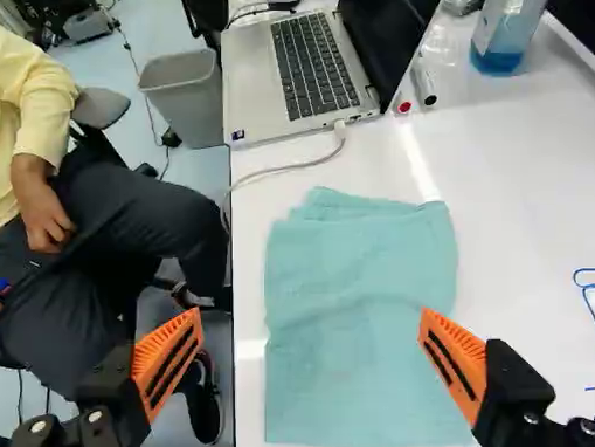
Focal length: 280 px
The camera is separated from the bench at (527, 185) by 31.2 cm.
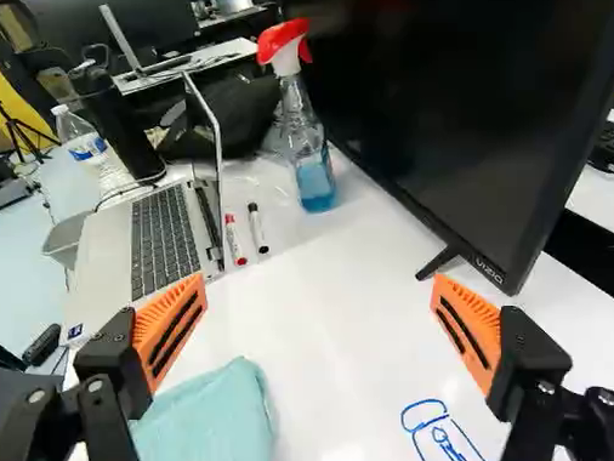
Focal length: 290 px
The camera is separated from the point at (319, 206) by 48.8 cm.
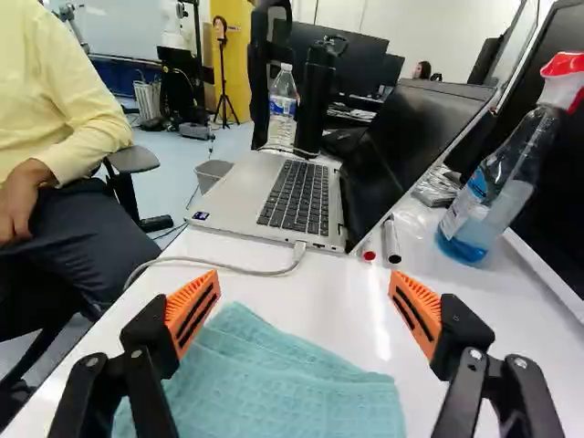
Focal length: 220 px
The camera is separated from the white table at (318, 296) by 23.7 cm.
